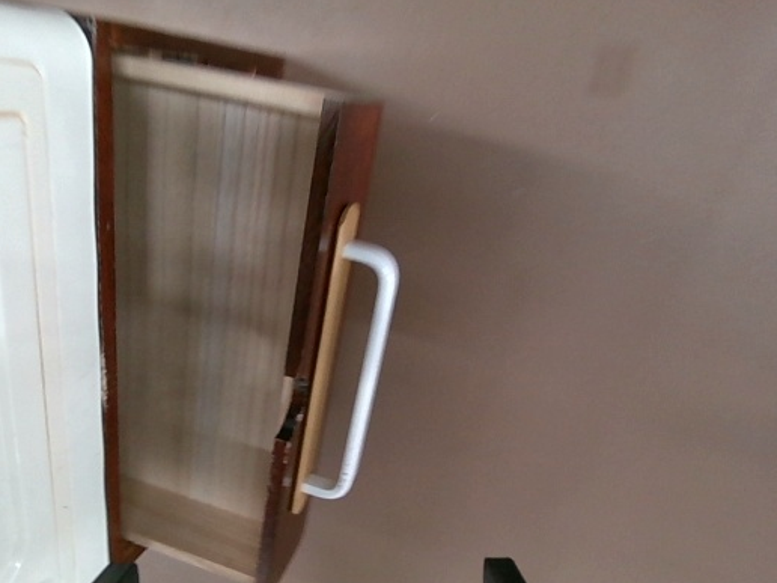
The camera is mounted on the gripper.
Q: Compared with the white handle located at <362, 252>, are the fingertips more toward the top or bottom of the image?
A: bottom
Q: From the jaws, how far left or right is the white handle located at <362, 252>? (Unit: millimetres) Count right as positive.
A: +19
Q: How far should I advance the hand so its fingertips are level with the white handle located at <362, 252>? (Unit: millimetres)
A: 165
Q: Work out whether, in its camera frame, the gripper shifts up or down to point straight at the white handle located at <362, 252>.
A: up
